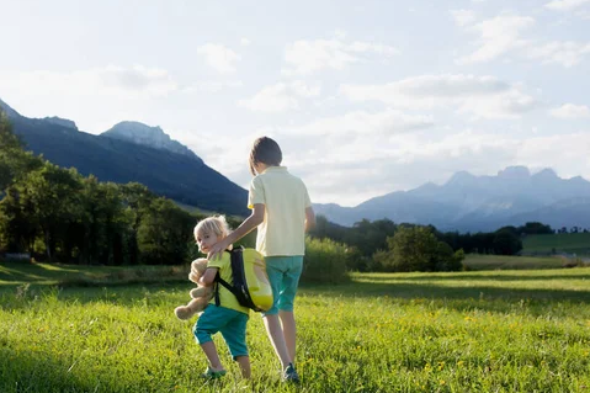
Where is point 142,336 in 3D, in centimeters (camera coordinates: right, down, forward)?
(-166, 153, 551)

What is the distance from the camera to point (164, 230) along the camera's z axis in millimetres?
77334

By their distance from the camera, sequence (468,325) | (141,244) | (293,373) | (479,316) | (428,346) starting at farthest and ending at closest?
(141,244) → (479,316) → (468,325) → (428,346) → (293,373)

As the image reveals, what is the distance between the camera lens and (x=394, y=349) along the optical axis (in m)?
5.41

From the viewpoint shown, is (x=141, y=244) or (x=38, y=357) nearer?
(x=38, y=357)

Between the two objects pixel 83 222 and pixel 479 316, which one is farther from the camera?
pixel 83 222

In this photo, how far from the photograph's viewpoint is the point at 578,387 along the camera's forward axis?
4160 millimetres

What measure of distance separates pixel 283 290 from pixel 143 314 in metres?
3.00

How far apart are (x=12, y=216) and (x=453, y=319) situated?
61.2 m

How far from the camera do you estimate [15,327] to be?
5.71 m

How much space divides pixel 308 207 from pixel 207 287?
136 centimetres

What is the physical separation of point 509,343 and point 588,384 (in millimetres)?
1863

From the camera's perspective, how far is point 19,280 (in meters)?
35.4

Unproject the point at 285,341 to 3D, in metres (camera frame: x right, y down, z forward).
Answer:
(-0.09, 1.28, 4.52)

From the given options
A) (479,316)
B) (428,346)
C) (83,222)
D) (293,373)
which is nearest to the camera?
(293,373)

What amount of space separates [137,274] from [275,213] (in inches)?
985

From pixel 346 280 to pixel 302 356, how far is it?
27.0 metres

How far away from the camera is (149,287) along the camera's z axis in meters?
22.7

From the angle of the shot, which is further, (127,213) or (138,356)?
(127,213)

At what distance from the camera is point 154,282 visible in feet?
84.9

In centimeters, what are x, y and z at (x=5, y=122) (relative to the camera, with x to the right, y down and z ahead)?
(-2473, -630, 4294)

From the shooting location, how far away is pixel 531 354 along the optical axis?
5.48 meters

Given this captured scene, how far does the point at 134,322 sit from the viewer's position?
643 cm
